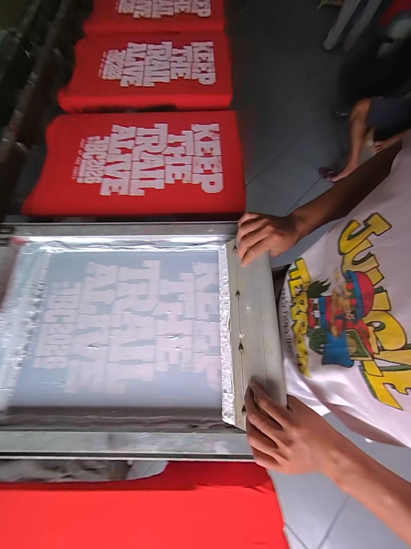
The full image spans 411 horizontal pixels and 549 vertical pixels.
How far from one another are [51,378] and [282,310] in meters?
0.488

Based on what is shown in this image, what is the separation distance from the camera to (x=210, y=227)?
1.675 feet

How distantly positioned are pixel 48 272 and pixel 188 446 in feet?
1.580

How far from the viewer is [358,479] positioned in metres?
0.295

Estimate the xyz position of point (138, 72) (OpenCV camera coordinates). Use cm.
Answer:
(-25.2, -75.6, 71.4)

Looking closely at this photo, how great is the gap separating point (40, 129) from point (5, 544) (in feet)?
3.497

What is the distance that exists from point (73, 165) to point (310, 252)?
27.24 inches

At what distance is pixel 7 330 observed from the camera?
0.445 m

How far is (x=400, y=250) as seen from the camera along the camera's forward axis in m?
0.191

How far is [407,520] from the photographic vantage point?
0.270 metres

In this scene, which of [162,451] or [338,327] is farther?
[162,451]

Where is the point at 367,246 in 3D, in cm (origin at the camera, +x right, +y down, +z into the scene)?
(16.6, -3.0, 22.4)

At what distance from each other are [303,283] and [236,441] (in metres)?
0.303

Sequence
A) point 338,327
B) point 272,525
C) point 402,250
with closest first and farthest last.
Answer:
point 402,250 → point 338,327 → point 272,525

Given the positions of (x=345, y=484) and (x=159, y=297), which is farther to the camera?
(x=159, y=297)

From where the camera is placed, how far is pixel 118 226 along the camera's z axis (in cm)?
50.4

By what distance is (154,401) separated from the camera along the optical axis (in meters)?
0.422

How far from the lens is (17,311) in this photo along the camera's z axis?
0.456m

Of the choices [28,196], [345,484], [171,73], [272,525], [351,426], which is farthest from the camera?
[171,73]

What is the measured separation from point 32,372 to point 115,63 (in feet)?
3.498

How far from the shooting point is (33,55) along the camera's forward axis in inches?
29.16

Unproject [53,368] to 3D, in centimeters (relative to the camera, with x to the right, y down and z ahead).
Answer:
(-32.3, 19.7, 43.2)

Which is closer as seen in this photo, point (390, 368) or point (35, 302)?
point (390, 368)
